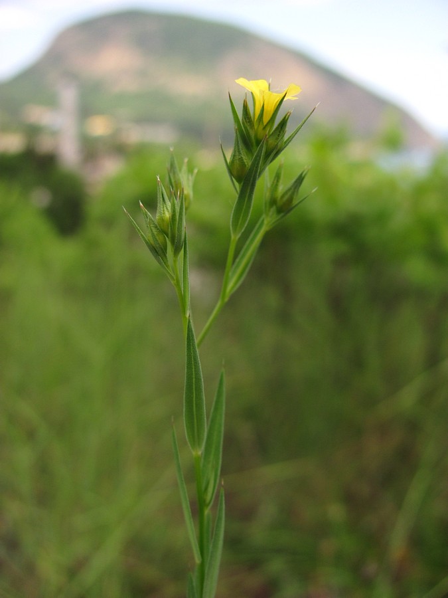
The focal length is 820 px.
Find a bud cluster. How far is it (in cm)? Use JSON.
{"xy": [168, 216], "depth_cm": 11.3}
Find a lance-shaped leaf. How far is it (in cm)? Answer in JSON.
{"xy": [186, 501], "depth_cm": 12.4}
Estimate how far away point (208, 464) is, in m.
0.128
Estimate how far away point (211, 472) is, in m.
0.127
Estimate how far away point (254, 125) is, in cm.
11.7
